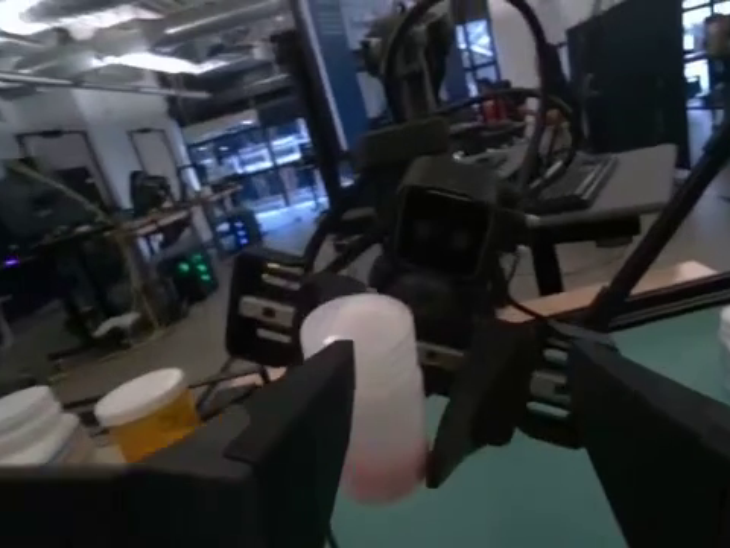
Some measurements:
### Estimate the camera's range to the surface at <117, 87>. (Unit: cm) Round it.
Looks like 509 centimeters.

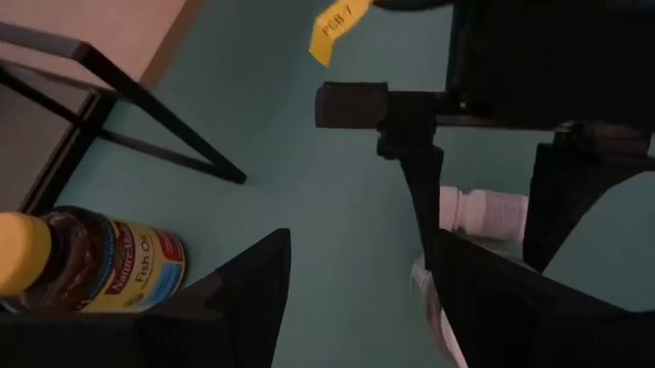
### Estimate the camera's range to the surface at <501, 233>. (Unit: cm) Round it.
Looks like 25 centimeters.

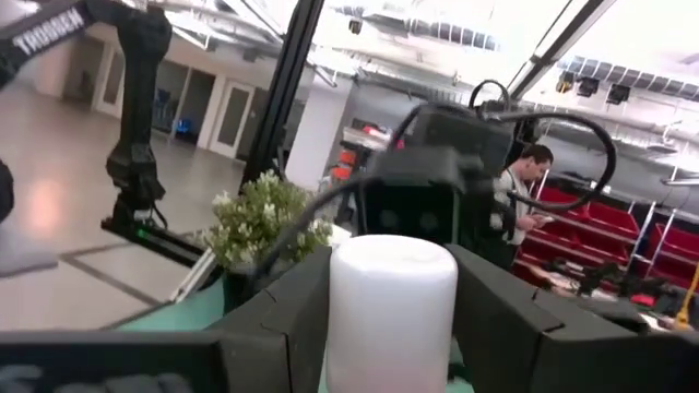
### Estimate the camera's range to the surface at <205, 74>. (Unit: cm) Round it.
Looks like 470 centimeters.

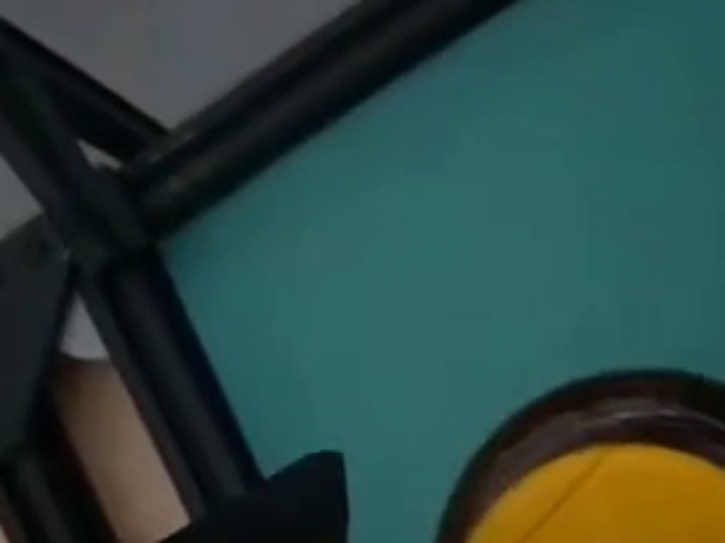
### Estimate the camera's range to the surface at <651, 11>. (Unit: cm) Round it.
Looks like 25 centimeters.

